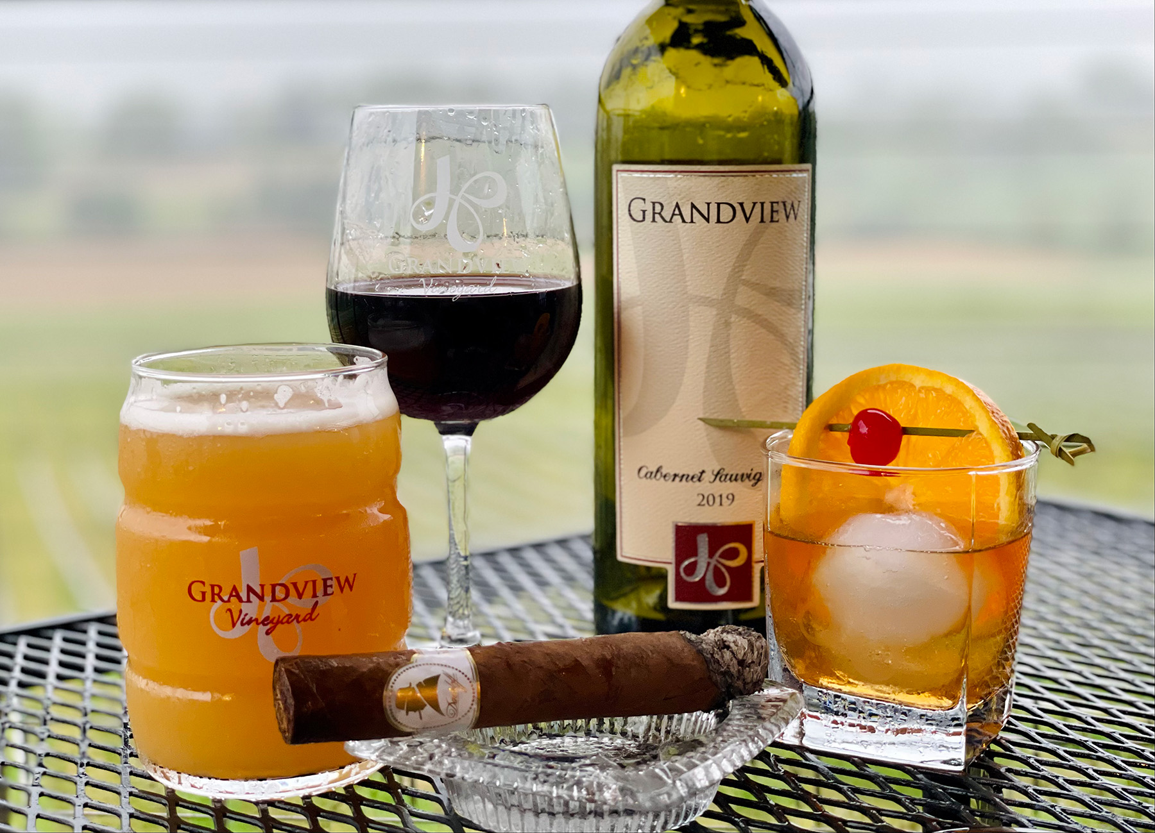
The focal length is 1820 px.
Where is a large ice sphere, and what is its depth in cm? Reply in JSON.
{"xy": [893, 597], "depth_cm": 53.2}
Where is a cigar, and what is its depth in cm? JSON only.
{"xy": [515, 684], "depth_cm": 50.6}
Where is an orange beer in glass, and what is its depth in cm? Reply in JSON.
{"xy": [252, 553], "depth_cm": 51.3}
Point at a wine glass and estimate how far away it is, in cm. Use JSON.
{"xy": [455, 276], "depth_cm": 60.6}
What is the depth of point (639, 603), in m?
0.660
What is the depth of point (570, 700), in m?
0.511
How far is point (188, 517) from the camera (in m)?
0.521
